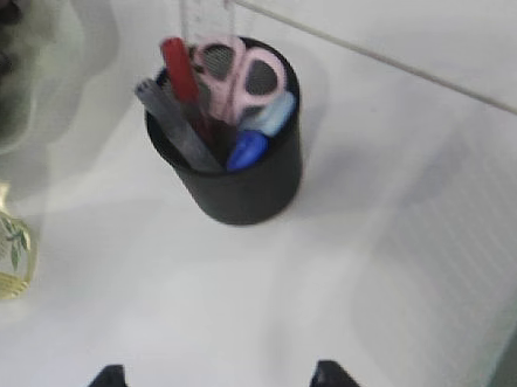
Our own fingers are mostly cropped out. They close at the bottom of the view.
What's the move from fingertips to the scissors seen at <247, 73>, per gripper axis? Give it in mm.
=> right 22 mm, up 36 mm, forward 220 mm
